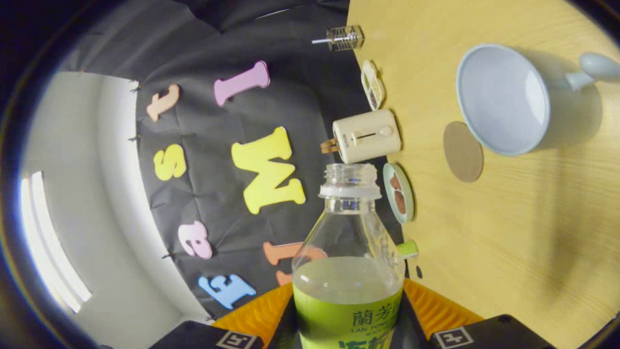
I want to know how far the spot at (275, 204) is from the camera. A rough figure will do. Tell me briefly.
The spot at (275, 204) is at a depth of 90 centimeters.
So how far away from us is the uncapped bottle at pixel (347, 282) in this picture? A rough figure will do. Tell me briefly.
Along the camera's viewing axis, the uncapped bottle at pixel (347, 282) is 8 centimeters out.
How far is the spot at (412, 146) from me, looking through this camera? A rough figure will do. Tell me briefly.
The distance from the camera to the spot at (412, 146) is 47 centimeters.
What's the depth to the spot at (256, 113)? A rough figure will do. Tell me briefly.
Looking through the camera, the spot at (256, 113) is about 87 centimeters away.
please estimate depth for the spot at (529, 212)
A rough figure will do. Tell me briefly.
From the viewpoint of this photo, the spot at (529, 212) is 15 centimeters away.
